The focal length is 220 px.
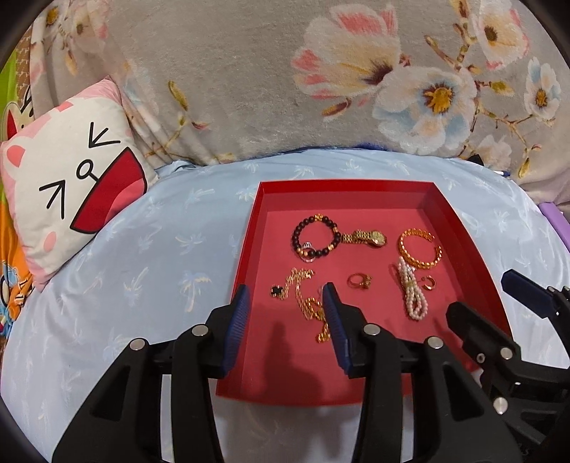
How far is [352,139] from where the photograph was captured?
0.385 m

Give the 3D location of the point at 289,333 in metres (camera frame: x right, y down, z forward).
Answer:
(0.004, 0.091, 0.181)

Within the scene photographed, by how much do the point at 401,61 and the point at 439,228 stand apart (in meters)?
0.269

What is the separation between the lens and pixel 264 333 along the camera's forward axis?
0.183 meters

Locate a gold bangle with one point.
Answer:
[420, 247]

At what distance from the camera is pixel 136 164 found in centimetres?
34.7

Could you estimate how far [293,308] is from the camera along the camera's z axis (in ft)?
0.655

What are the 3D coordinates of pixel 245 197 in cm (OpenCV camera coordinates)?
(-6.0, -5.1, 32.7)

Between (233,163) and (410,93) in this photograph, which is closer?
(410,93)

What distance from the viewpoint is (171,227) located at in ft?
0.985

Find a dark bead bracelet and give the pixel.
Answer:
(314, 236)

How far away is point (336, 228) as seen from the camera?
0.262 m

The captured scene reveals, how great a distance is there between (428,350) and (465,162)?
476mm

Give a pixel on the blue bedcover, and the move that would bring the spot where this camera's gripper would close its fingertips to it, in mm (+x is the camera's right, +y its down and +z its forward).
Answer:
[160,249], offset (-175, -9, 142)

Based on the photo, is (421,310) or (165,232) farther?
(165,232)

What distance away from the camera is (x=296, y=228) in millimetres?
267

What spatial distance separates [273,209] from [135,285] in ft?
0.702

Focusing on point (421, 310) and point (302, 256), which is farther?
point (302, 256)

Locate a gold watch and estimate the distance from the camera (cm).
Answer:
(370, 236), 24.2 cm

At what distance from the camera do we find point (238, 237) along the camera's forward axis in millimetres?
277

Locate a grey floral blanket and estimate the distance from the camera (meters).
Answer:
[285,71], 0.287 meters

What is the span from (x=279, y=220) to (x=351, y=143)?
0.235 metres

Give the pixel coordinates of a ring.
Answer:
[359,281]
